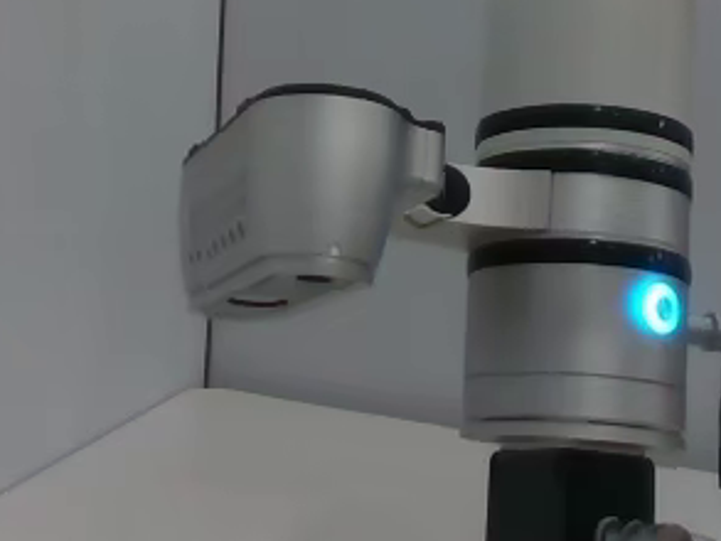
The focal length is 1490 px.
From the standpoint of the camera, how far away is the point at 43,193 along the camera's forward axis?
28.72 inches

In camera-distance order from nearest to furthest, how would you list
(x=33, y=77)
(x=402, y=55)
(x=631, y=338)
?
(x=631, y=338)
(x=33, y=77)
(x=402, y=55)

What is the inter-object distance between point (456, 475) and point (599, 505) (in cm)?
46.3

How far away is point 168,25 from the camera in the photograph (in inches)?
32.27

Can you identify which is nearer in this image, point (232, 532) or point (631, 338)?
point (631, 338)

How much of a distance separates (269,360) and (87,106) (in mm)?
234

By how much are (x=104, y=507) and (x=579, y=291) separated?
442 millimetres

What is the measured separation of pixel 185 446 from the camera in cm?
84.1

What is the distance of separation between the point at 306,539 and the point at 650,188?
404 millimetres

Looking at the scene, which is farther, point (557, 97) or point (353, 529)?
point (353, 529)

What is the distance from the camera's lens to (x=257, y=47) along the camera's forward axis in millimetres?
878

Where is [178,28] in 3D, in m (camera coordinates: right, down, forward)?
(-0.102, -0.136, 0.830)

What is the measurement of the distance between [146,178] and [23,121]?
5.13 inches

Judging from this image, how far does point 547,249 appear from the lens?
361 mm

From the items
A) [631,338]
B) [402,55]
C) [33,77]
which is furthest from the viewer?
[402,55]

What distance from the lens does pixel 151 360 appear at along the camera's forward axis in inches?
34.17

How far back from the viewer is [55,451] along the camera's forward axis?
781 millimetres

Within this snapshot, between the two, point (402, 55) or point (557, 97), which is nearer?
point (557, 97)

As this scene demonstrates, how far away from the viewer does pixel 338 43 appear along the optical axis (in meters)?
0.862

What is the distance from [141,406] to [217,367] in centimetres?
8.5

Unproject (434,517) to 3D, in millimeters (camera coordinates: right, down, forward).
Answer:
(37, 125, 767)

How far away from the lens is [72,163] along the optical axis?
2.458 feet

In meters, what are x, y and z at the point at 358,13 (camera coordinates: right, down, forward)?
(-0.001, -0.148, 0.855)
